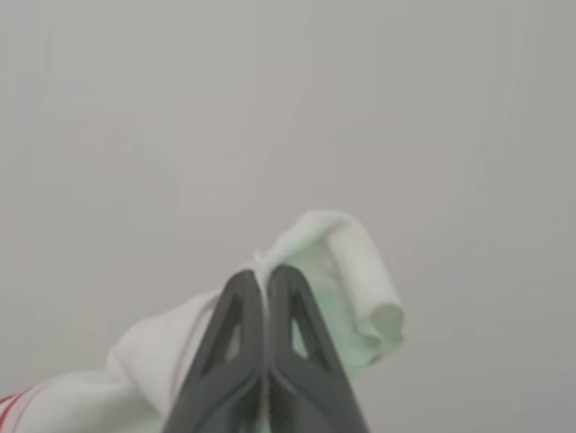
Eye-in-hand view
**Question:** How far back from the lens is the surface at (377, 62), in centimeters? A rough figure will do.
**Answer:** 43 cm.

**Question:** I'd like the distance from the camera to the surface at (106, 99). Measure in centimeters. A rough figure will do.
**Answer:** It's 50 cm away.

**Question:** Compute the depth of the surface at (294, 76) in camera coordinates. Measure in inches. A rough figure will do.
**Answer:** About 18 in from the camera.

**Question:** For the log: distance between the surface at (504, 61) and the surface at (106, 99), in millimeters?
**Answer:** About 331 mm.

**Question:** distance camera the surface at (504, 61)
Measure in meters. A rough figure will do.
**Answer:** It's 0.41 m away.

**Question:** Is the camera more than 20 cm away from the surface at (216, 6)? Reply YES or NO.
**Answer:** YES

